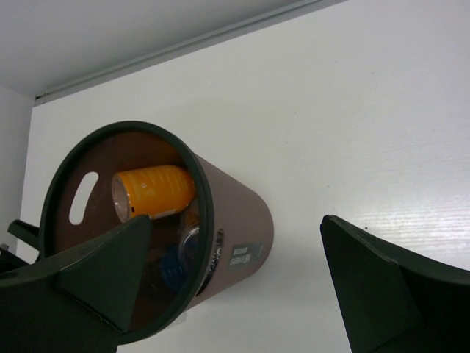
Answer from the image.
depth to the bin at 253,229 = 0.346 m.
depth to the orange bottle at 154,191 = 0.325 m.
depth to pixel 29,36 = 0.600 m.
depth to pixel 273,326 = 0.421 m.
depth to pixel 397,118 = 0.407 m.
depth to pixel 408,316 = 0.075 m.
